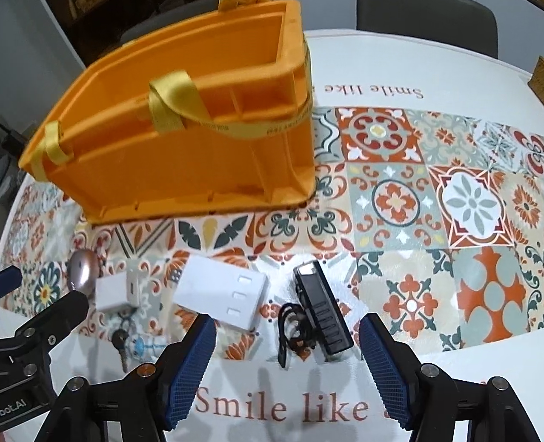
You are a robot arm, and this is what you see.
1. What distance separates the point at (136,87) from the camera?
11.9 in
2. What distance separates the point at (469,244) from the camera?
8.0 in
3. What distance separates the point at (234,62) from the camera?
11.1 in
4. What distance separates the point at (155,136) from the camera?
6.6 in
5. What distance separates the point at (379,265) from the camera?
8.4 in
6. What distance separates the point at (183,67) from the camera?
11.2 in
